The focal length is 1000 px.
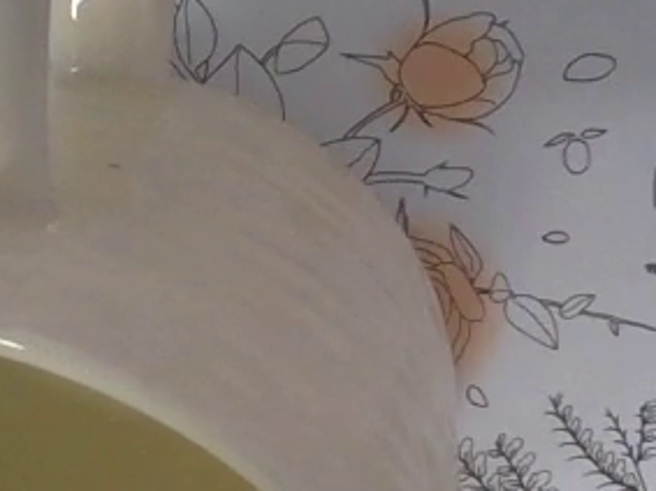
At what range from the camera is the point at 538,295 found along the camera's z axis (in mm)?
163

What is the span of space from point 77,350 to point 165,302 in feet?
0.035

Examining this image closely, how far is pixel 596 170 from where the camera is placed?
0.159 metres

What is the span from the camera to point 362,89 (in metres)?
0.155

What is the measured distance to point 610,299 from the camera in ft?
0.537

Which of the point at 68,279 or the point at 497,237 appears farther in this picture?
the point at 497,237

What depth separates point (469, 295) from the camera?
0.163m

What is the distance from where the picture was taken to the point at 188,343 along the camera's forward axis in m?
0.074

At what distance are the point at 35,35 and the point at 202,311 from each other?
0.024 metres

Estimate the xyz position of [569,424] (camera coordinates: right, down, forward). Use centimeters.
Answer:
(4.2, 3.1, 16.8)

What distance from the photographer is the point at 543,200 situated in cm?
16.0

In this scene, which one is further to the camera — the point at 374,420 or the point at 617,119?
the point at 617,119

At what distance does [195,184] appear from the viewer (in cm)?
9.8

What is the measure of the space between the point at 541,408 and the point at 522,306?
0.019m

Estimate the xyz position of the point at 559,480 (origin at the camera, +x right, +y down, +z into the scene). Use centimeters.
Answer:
(4.1, 4.1, 17.0)
